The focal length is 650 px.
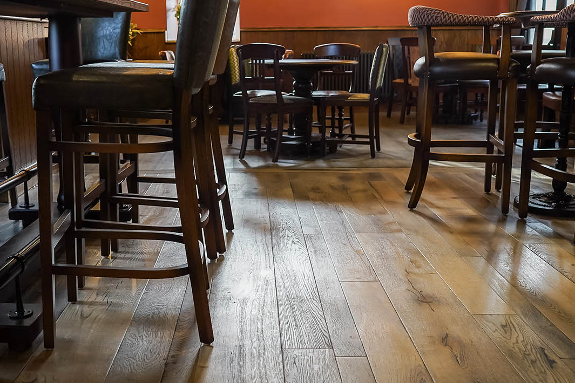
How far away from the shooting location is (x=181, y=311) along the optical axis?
2.03 metres

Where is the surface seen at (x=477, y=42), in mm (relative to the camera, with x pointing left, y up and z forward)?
(-2499, 1973, 8767)

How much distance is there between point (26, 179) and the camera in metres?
2.40

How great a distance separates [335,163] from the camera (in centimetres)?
478

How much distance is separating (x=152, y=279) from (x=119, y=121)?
1360 millimetres

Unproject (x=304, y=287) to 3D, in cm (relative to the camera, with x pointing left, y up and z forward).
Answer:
(-6, -33, 224)

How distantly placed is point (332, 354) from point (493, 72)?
6.31 ft

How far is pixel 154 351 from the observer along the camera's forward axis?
1.75 m

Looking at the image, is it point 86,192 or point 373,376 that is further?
point 86,192

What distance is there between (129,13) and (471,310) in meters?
2.05

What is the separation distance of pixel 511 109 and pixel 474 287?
1.18 meters

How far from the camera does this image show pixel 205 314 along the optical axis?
5.81 feet

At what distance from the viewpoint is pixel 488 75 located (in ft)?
10.4

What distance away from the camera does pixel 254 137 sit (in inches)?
217

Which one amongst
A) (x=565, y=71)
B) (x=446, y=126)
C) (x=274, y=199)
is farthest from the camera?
(x=446, y=126)

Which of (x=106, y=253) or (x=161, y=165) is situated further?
(x=161, y=165)

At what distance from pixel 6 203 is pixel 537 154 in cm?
274

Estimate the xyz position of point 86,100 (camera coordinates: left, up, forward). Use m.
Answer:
(0.53, 0.24, 1.66)

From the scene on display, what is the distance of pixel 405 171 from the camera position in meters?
4.46

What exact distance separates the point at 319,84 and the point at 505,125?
5.52 m

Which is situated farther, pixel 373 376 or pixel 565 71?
pixel 565 71

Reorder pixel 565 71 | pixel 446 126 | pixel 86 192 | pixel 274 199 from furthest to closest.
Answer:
pixel 446 126 > pixel 274 199 > pixel 565 71 > pixel 86 192

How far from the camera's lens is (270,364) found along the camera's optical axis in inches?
66.2
